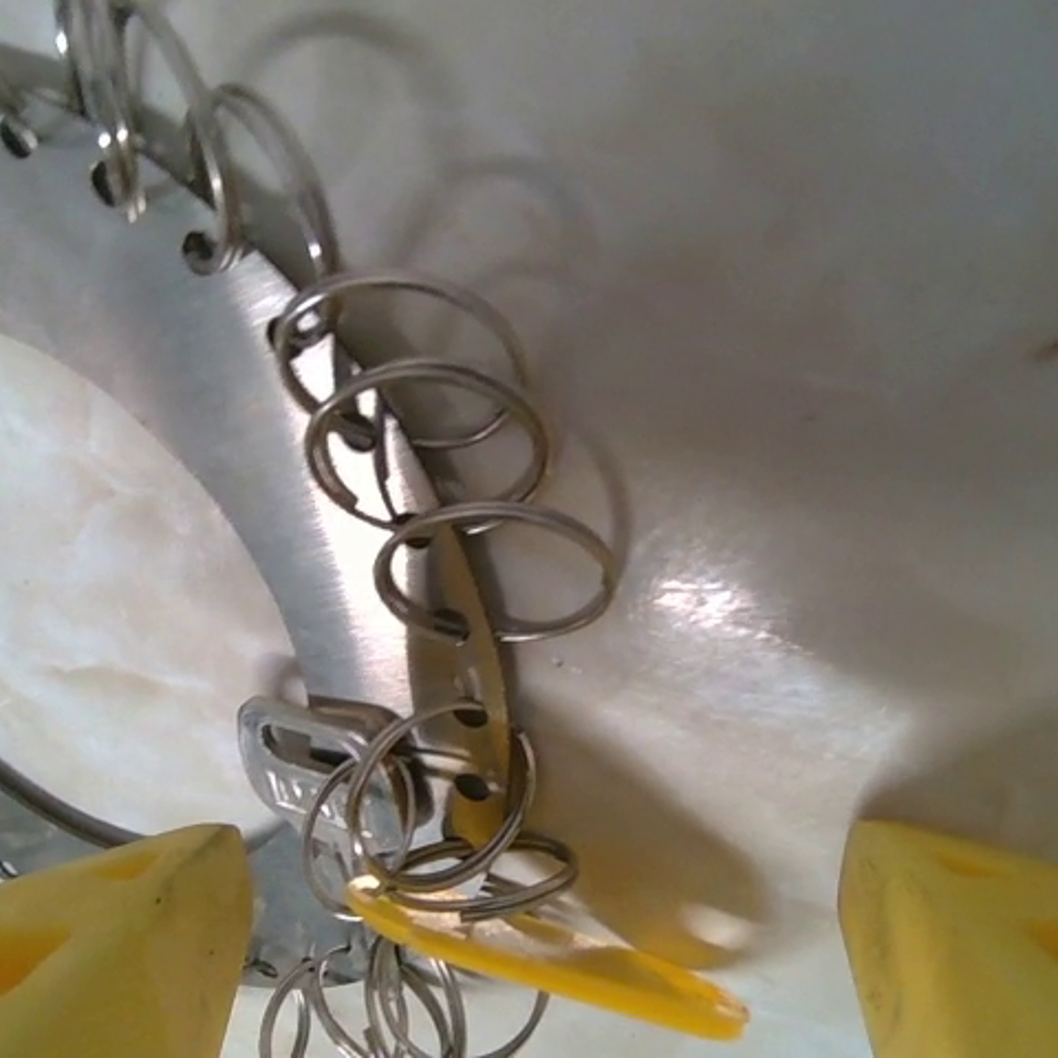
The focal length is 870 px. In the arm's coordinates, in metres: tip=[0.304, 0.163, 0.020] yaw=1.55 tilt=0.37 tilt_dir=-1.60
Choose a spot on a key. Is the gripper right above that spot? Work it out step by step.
Key: pixel (552, 966)
Spot straight below the gripper: (581, 794)
Error right in the picture: about 0.002 m
Error up in the picture: about -0.012 m
Picture right, in the arm's axes = (cos(yaw), sin(yaw)) = (cos(1.55), sin(1.55)) = (0.021, 1.000)
Picture up, in the arm's axes = (-sin(yaw), cos(yaw)) = (-1.000, 0.021)
Move = error right * picture right + error up * picture up = 0.002 * (0.021, 1.000) + (-0.012) * (-1.000, 0.021) = (0.012, 0.002) m
Goal = tip + move = (0.304, 0.163) + (0.012, 0.002) = (0.316, 0.165) m
Length of the move = sqrt(0.012^2 + 0.002^2) = 0.012 m
Lined up (within 0.02 m)? 0.012 < 0.02, so yes
